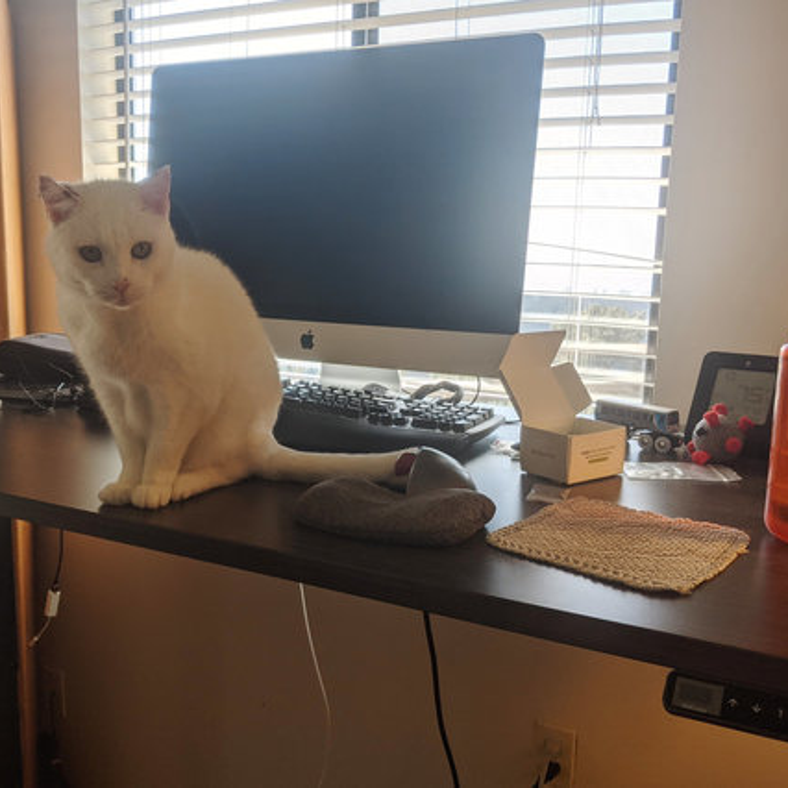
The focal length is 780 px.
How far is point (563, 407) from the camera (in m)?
0.892
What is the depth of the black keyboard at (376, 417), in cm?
95.2
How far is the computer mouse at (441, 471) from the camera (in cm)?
74.2
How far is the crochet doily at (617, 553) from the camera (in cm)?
63.0
